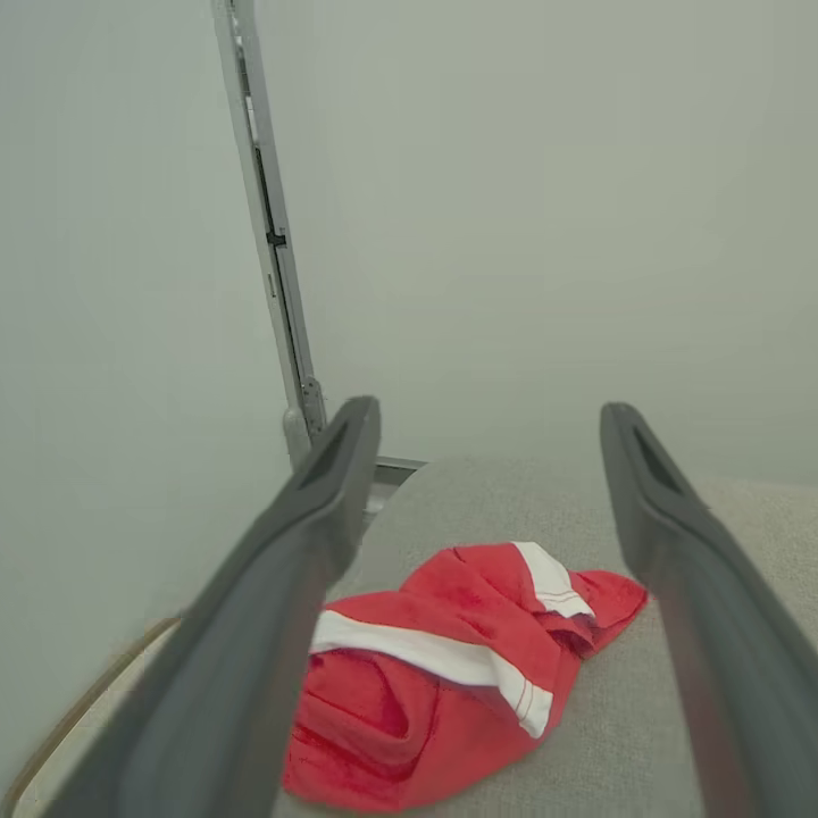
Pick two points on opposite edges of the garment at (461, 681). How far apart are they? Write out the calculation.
True size ≈ 12.2 cm
Endpoints: (411, 575), (502, 766)
Apparent size = √((502 − 411)² + (766 − 575)²) = 212 px
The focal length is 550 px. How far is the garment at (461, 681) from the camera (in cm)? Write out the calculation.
Distance from the camera = focal length × true size ÷ apparent size = 550 × 12.2 ÷ 212 = 31.7 cm
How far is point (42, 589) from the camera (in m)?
0.511
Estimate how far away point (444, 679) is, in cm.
29.9
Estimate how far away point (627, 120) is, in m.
0.708
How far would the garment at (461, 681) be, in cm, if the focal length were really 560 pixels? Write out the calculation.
Distance from the camera = focal length × true size ÷ apparent size = 560 × 12.2 ÷ 212 = 32.2 cm
